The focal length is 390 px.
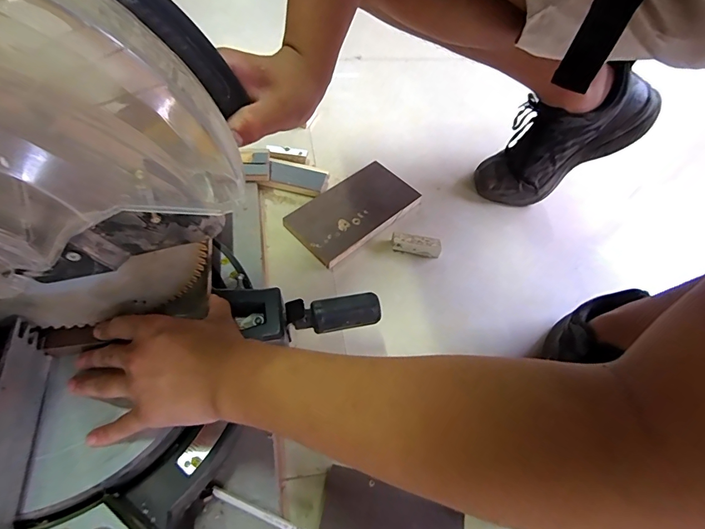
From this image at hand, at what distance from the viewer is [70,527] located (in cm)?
29.7

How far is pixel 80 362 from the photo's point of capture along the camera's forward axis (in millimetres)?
357

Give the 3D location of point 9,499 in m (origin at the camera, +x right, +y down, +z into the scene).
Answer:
(-0.258, 0.177, 0.296)

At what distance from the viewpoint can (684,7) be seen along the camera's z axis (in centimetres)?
35.6

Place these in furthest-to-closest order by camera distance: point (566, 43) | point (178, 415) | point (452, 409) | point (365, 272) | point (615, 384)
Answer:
point (365, 272) > point (566, 43) > point (178, 415) > point (452, 409) > point (615, 384)

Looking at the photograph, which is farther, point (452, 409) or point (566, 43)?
point (566, 43)

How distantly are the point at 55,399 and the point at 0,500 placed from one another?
0.268 feet

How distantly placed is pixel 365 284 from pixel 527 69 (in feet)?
1.140

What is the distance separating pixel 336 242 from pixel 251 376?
0.327 meters

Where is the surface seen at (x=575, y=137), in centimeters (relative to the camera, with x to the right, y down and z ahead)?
(32.6, -18.7, 57.9)

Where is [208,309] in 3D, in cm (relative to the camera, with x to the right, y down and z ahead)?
(-14.1, 4.4, 38.4)

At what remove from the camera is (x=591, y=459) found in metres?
0.151

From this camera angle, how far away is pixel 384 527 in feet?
1.261

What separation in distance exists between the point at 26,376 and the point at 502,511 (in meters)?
0.369

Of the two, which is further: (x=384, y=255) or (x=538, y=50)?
(x=384, y=255)

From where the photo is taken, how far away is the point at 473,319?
21.65 inches

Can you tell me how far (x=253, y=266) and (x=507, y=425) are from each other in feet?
1.384

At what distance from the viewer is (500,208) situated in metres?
0.652

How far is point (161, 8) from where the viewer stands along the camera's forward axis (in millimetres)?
229

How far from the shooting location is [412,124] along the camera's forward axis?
763mm

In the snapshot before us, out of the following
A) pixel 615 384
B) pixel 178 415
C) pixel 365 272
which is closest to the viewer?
pixel 615 384

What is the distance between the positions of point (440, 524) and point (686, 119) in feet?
3.108

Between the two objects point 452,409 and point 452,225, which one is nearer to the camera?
point 452,409
